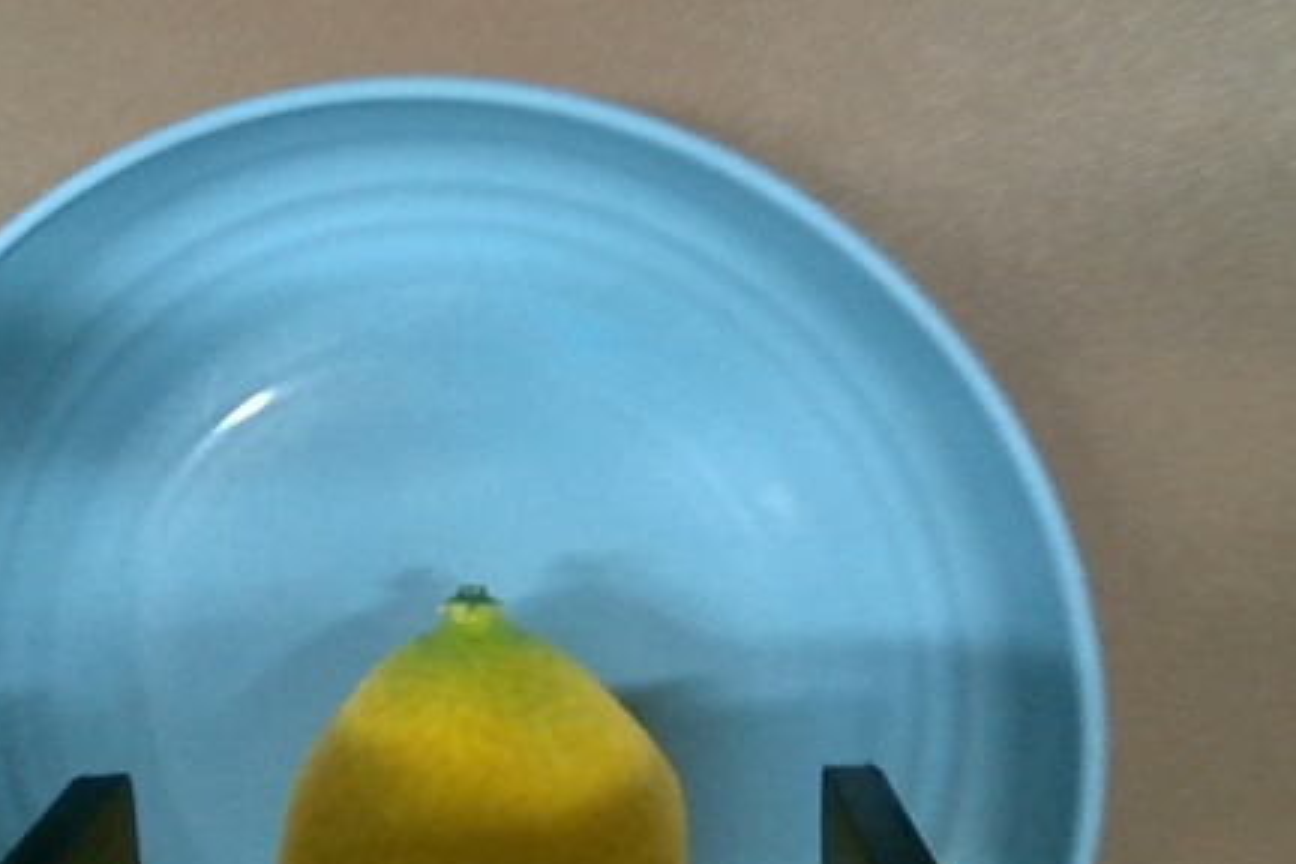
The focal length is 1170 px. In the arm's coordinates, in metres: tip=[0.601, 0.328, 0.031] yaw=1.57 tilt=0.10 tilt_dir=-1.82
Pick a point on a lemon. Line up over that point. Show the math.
Lemon: pixel (481, 859)
Going straight down, the gripper lands at: (482, 784)
Error right in the image ≈ 0.003 m
Error up in the image ≈ 0.000 m
Image right, in the arm's axes = (cos(yaw), sin(yaw)) = (cos(1.57), sin(1.57)) = (0.001, 1.000)
Image up, in the arm's axes = (-sin(yaw), cos(yaw)) = (-1.000, 0.001)
Move = error right · image right + error up · image up = 0.003 · (0.001, 1.000) + 0.000 · (-1.000, 0.001) = (0.000, 0.003) m
New position = tip + move = (0.601, 0.328) + (0.000, 0.003) = (0.601, 0.331) m
Length of the move = √(0.000² + 0.003²) = 0.003 m
Lined up already (within 0.02 m)? 0.003 < 0.02, so yes
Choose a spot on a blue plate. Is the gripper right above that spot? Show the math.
Blue plate: pixel (355, 349)
Going straight down, the gripper lands at: (482, 784)
Error right in the image ≈ -0.023 m
Error up in the image ≈ 0.059 m
Image right, in the arm's axes = (cos(yaw), sin(yaw)) = (cos(1.57), sin(1.57)) = (0.001, 1.000)
Image up, in the arm's axes = (-sin(yaw), cos(yaw)) = (-1.000, 0.001)
Move = error right · image right + error up · image up = -0.023 · (0.001, 1.000) + 0.059 · (-1.000, 0.001) = (-0.059, -0.023) m
New position = tip + move = (0.601, 0.328) + (-0.059, -0.023) = (0.542, 0.305) m
Length of the move = √((-0.059)² + (-0.023)²) = 0.063 m
Lined up (within 0.02 m)? 0.063 ≥ 0.02, so no
